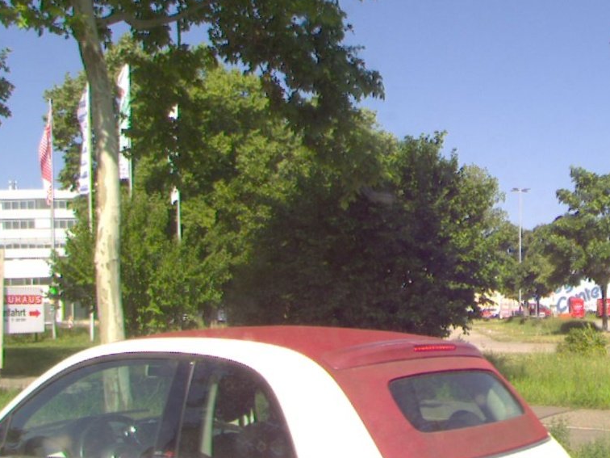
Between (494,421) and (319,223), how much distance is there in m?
13.5

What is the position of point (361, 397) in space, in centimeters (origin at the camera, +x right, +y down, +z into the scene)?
(17, 51, 248)

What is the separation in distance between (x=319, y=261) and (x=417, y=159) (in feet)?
9.43

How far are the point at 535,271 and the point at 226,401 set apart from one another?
173ft

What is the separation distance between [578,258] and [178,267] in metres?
19.4

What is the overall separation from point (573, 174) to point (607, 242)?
12.2ft

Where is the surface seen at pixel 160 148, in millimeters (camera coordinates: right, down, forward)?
(-2445, -1324, 14885)

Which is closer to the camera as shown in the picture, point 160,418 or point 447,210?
point 160,418

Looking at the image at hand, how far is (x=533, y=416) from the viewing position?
294 centimetres

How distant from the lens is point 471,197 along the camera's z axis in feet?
56.9

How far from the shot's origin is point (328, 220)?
15.9 metres

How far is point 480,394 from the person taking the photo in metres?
2.91

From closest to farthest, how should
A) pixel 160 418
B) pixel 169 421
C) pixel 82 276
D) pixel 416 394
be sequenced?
1. pixel 416 394
2. pixel 160 418
3. pixel 169 421
4. pixel 82 276

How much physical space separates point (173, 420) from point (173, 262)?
20269 mm

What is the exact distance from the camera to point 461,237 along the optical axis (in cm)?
1689

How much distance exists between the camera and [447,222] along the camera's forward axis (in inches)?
663

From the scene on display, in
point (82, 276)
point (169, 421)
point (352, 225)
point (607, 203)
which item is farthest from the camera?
point (607, 203)

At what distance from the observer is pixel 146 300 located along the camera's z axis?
2434 cm

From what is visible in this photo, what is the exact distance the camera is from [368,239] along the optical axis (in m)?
16.4

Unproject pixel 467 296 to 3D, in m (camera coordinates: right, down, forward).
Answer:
(3.65, 1.42, 17.56)

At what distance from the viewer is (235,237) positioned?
29916mm

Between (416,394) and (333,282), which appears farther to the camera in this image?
(333,282)

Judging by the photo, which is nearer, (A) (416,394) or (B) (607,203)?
(A) (416,394)
